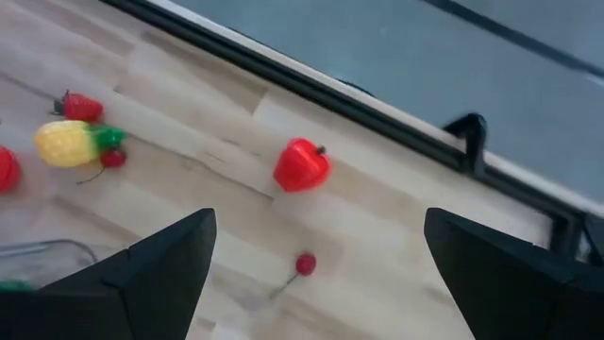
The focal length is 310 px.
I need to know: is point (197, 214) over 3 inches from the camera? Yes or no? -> yes
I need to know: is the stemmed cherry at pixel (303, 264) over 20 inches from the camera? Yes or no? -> no
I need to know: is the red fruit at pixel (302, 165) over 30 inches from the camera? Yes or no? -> no
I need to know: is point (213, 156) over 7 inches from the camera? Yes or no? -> yes
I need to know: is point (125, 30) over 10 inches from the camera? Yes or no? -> yes
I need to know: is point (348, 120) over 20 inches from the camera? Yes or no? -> no
